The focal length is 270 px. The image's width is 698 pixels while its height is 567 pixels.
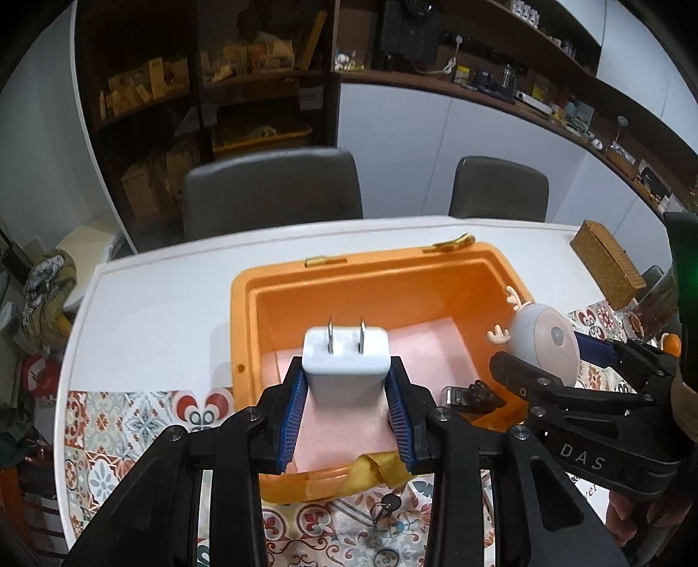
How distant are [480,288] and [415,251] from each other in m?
0.11

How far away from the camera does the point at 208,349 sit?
1.108ft

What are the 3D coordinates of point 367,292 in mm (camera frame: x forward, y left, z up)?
(279, -22, 5)

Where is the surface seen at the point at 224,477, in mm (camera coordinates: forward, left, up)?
(48, 29, -43)

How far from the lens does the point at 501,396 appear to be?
27.2 centimetres

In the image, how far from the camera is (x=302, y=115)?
98.1 cm

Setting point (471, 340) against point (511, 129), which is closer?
point (471, 340)

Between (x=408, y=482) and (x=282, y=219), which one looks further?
(x=282, y=219)

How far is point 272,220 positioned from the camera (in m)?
0.53

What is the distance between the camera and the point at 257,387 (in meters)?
0.18

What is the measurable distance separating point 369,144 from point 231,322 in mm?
784

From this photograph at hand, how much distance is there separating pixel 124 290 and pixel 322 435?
44.5 centimetres

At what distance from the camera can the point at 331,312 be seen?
0.29 meters

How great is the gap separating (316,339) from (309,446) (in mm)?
219

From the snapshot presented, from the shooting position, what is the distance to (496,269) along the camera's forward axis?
0.28m

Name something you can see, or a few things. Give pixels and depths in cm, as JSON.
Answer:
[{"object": "white table", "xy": [153, 314], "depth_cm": 36.0}, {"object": "white square plug-in charger", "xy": [346, 353], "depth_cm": 10.4}, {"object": "open orange plastic storage box", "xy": [244, 301], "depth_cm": 21.7}]

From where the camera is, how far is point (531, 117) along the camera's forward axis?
0.77 metres
